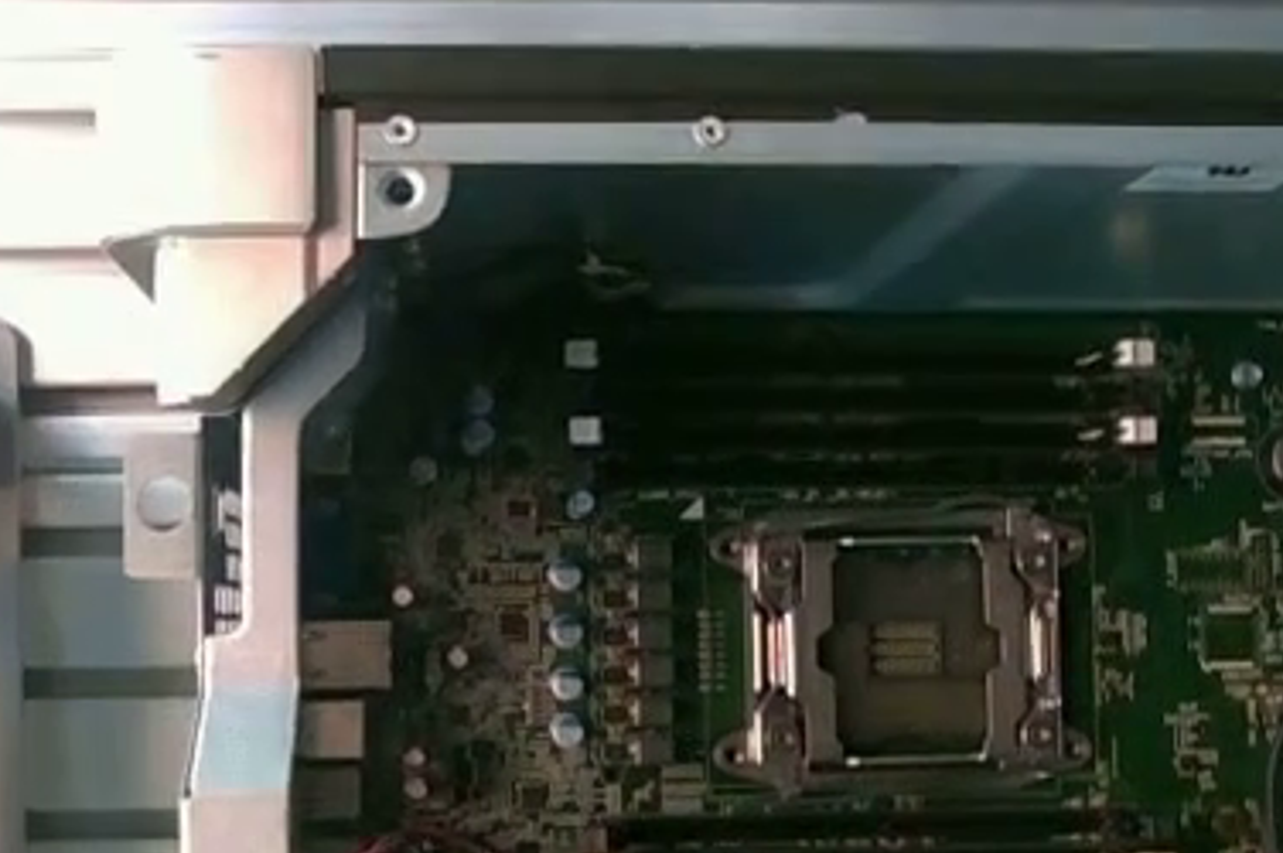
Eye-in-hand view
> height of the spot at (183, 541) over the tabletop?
Its height is 0.152m.
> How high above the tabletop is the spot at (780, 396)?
It's 0.021m up.
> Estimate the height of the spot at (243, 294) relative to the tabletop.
Its height is 0.165m.
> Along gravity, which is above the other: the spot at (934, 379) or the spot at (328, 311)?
The spot at (328, 311) is higher.
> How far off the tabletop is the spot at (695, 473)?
Its height is 0.020m.
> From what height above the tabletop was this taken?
The camera is at 0.379m.
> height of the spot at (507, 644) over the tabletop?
It's 0.019m up.
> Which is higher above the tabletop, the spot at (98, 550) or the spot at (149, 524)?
The spot at (149, 524) is higher.
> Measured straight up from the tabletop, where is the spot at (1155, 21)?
It's 0.000m up.
